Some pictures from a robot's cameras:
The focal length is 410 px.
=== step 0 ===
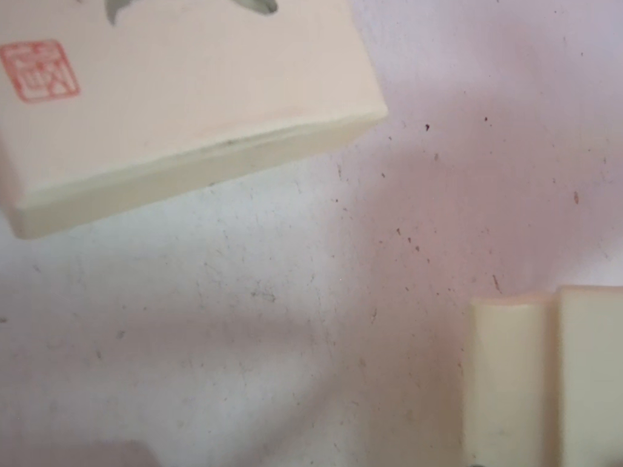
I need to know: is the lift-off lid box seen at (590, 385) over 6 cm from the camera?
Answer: yes
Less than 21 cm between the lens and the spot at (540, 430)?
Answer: yes
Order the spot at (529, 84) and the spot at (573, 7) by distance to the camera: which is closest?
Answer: the spot at (529, 84)
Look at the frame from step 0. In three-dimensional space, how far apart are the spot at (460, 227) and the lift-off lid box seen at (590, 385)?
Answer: around 10.5 cm
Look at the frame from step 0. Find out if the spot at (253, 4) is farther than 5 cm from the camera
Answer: yes
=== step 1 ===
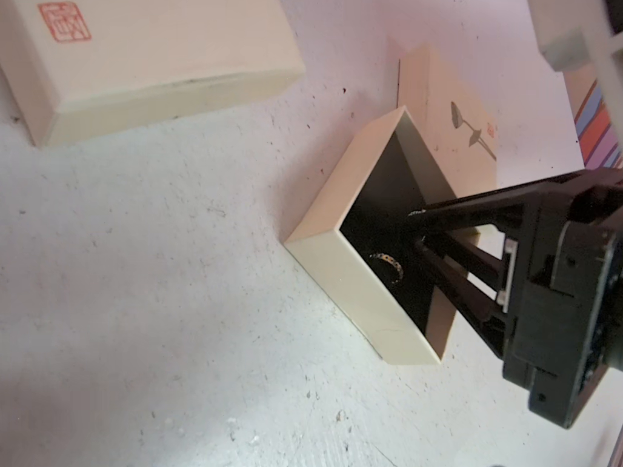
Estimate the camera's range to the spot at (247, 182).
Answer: around 17.2 cm
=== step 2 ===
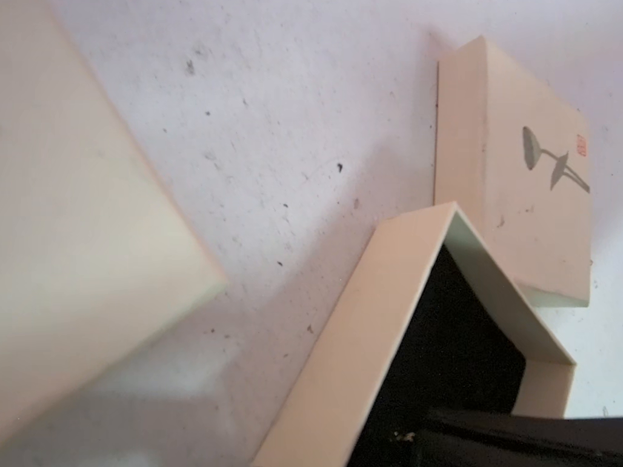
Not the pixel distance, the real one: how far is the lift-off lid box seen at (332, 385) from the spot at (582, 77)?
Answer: around 25.8 cm
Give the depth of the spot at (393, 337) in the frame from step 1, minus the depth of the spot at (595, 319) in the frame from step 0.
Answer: 10.6 cm
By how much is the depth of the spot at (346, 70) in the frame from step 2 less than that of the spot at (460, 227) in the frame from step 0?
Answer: 3.6 cm
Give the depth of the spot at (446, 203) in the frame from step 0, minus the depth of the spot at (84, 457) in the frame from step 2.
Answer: 9.1 cm
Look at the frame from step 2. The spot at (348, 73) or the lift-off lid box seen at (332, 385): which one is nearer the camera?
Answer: the lift-off lid box seen at (332, 385)
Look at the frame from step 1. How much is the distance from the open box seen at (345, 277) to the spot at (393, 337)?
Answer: around 4.0 cm
